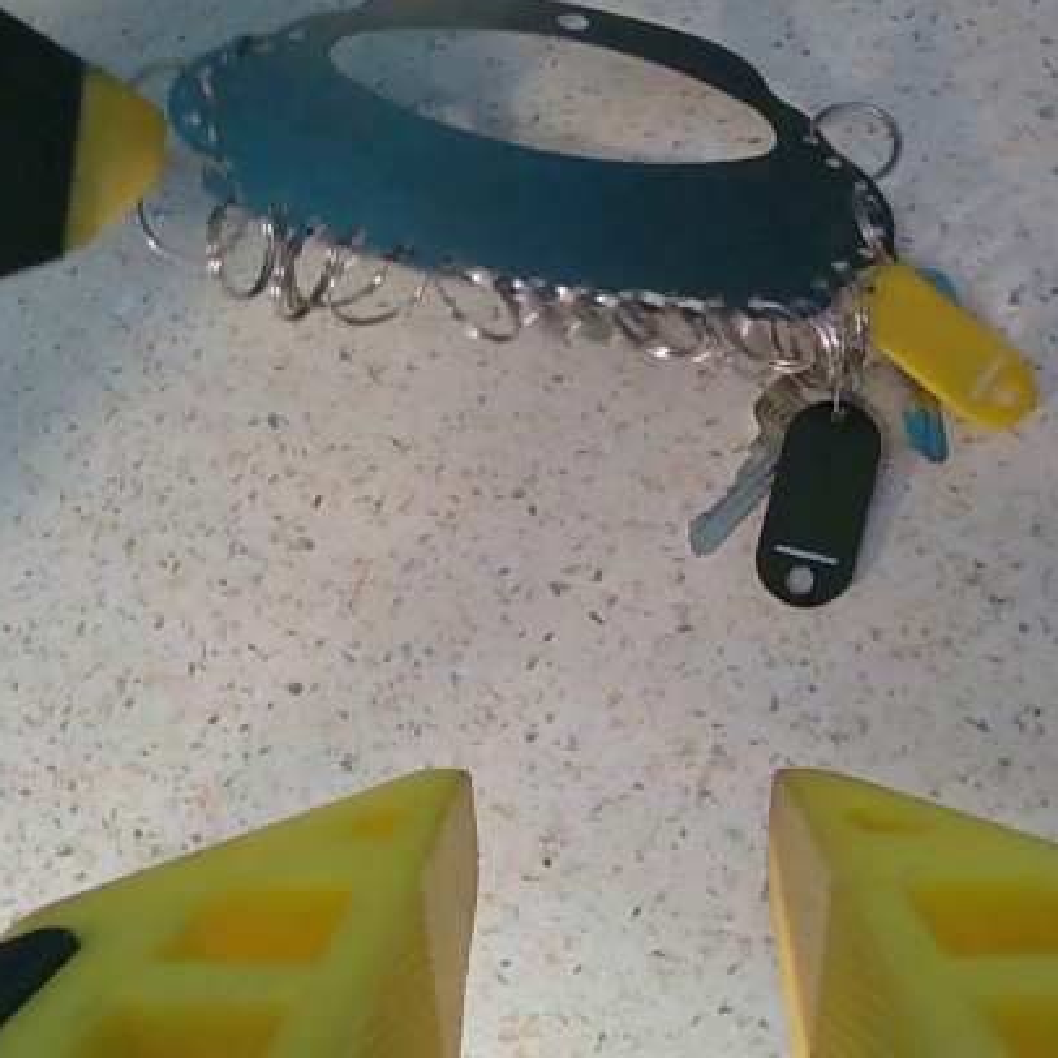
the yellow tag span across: 2.0 centimetres
